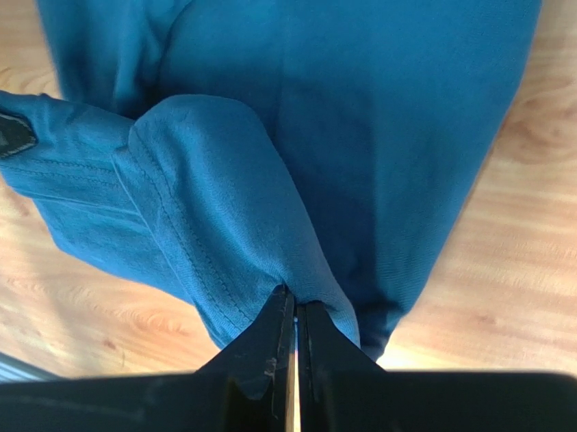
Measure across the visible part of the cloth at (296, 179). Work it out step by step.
Real size ≈ 22.7 cm
Edge pixels: (7, 179), (473, 179)
Size in pixels = 473 - 7 = 466 px
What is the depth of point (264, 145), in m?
0.175
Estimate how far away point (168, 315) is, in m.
0.370
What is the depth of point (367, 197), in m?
0.203
